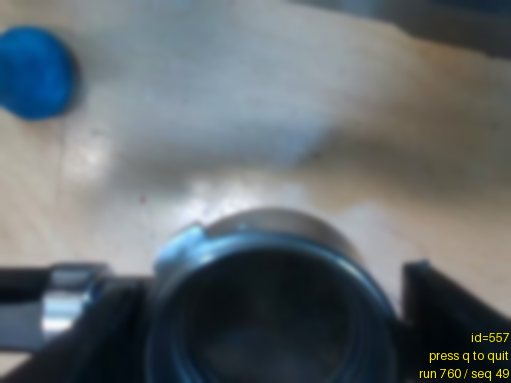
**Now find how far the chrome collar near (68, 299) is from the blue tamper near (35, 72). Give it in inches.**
Roughly 6.6 inches in a straight line.

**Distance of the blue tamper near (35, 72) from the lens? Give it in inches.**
9.9 inches.

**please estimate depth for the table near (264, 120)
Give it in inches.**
Its depth is about 10.0 inches.

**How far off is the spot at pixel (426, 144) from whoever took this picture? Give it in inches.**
The depth is 9.4 inches.

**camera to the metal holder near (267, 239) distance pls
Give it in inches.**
3.9 inches or so.

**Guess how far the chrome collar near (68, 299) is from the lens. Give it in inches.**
5.1 inches, roughly.

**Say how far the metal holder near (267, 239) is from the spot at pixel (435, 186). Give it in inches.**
6.5 inches

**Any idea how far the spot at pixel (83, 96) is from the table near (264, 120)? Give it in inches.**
Somewhere around 4.1 inches.

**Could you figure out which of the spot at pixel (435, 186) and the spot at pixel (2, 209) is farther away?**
The more distant is the spot at pixel (2, 209).

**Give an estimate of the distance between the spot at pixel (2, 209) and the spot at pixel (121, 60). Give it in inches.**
Somewhere around 4.8 inches.

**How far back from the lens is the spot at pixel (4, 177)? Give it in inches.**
Around 11.7 inches.

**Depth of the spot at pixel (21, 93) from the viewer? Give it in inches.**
Close to 9.9 inches.

